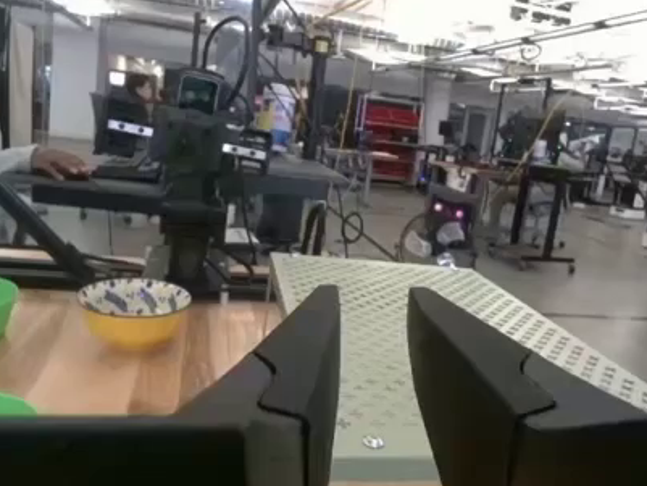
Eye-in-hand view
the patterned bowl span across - 0.102m
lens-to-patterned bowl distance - 0.553m
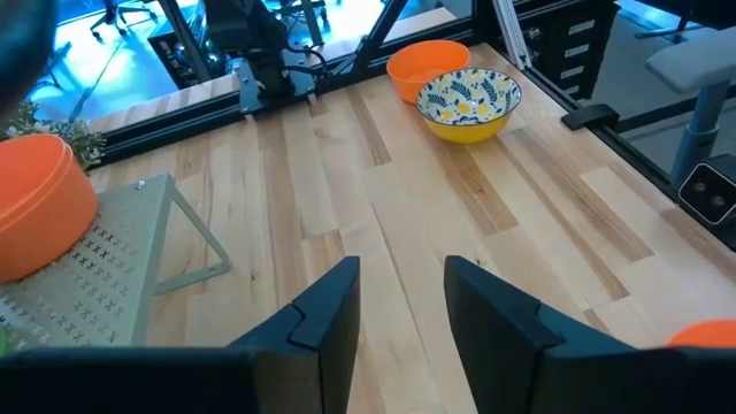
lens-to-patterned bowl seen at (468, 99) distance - 0.487m
